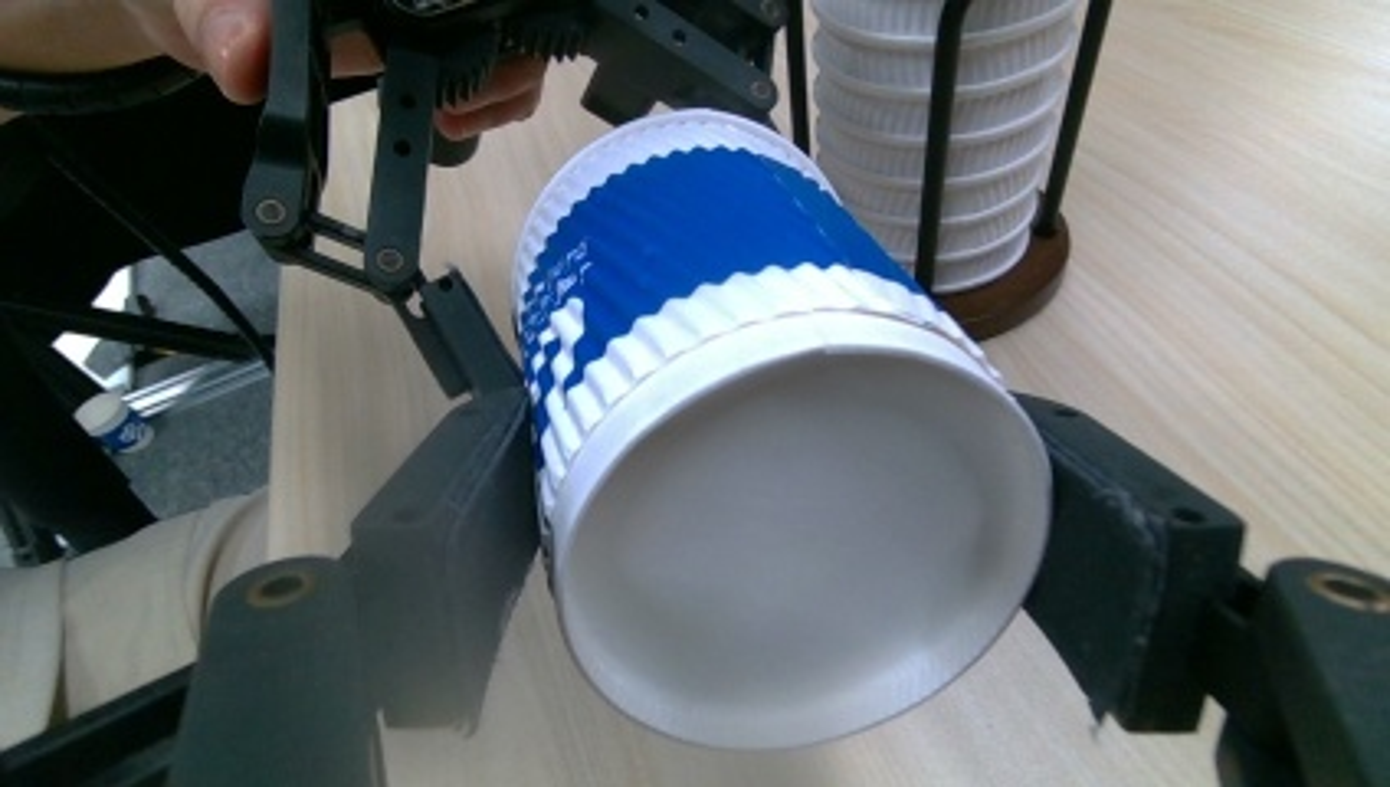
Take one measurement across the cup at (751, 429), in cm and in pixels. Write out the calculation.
Actual size ≈ 4.9 cm
Opposite edges: (558, 602), (913, 285)
Apparent size = √((913 - 558)² + (602 - 285)²) = 476 px
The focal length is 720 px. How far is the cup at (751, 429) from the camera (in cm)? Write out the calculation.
Distance from the camera = focal length · actual size / apparent size = 720 · 4.9 / 476 = 7.4 cm
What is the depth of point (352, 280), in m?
0.14
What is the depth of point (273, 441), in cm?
28.5
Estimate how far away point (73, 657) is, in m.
0.31
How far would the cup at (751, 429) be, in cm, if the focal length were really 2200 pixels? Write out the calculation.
Distance from the camera = focal length · actual size / apparent size = 2200 · 4.9 / 476 = 22.6 cm
